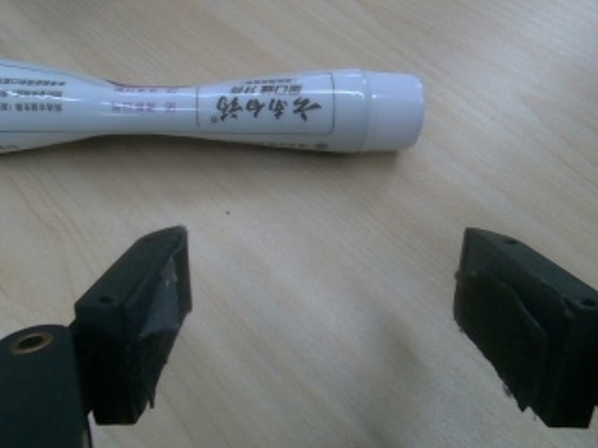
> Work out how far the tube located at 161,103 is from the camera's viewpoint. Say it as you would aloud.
thirteen centimetres
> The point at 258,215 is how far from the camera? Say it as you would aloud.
fourteen centimetres
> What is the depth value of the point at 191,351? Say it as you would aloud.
twelve centimetres
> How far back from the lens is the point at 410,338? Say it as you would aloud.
thirteen centimetres
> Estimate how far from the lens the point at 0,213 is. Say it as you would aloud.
fourteen centimetres
